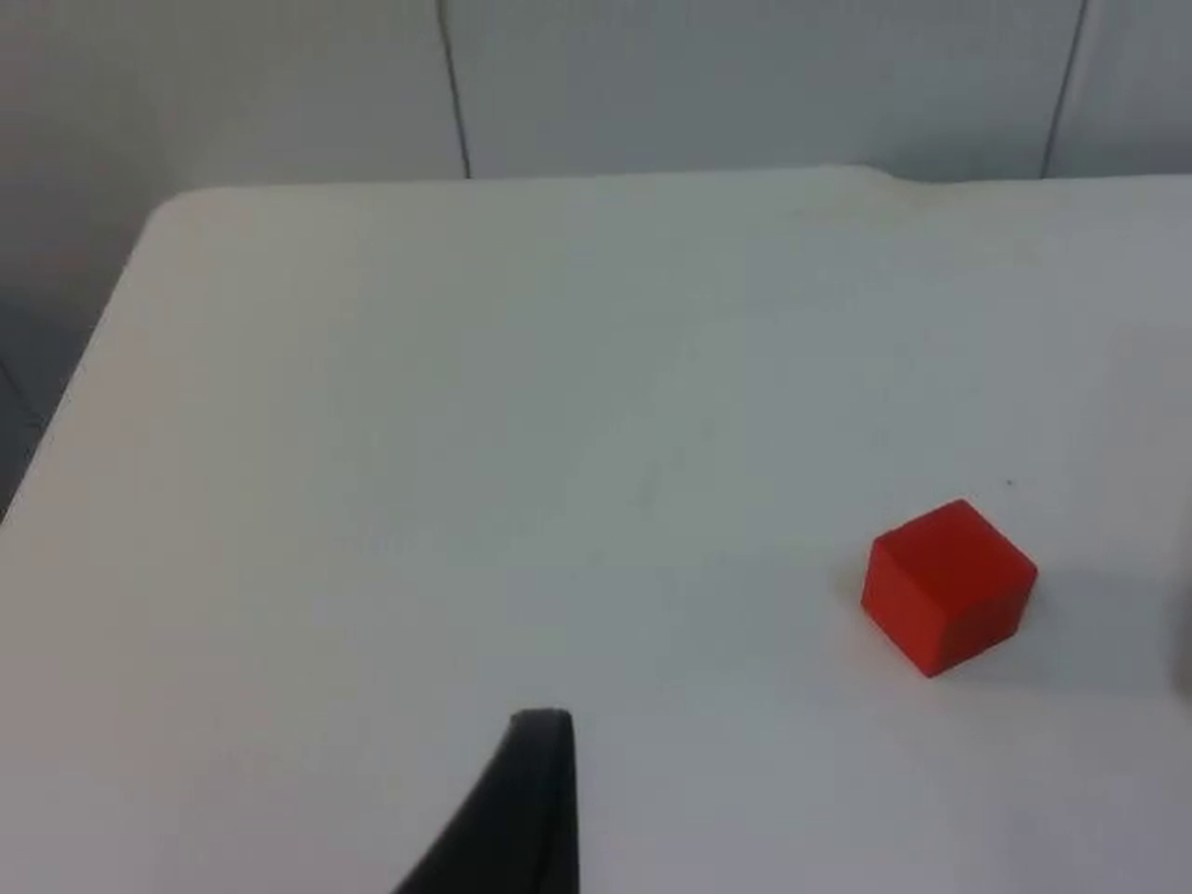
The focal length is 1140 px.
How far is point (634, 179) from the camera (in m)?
0.80
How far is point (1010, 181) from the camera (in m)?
0.78
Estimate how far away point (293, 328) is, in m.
0.69
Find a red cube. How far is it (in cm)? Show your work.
Location: (950, 585)
Edges: (891, 531), (1000, 640)
Apparent size = √((1000 - 891)² + (640 - 531)²) = 154 px
Physical size ≈ 6.9 cm
Depth = focal length × physical size / apparent size = 1140 × 6.9 / 154 = 51.1 cm
